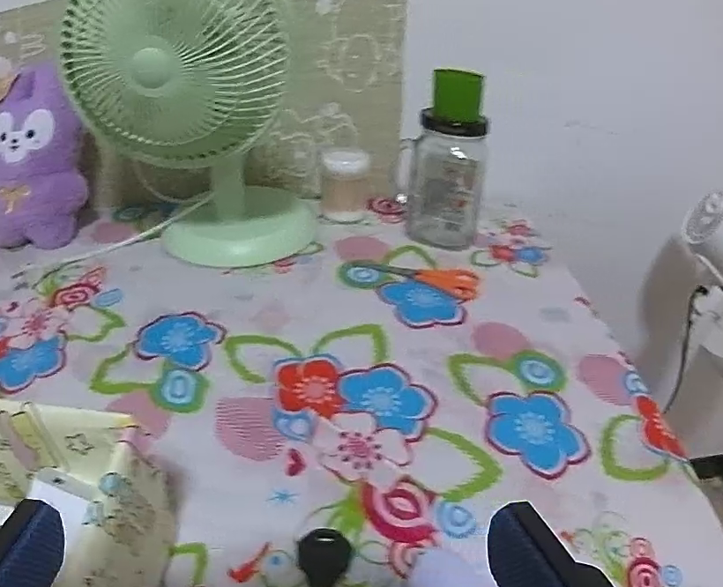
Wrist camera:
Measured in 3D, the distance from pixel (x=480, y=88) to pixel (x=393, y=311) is 9.5 inches.
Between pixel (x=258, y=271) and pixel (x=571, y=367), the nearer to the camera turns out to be pixel (x=571, y=367).
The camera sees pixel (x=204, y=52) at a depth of 14.9 inches.
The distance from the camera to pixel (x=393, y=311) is 18.8 inches.
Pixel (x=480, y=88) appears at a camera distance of 19.9 inches.
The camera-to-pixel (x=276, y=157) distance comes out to 26.0 inches.
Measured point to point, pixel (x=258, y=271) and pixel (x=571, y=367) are 11.9 inches apart.
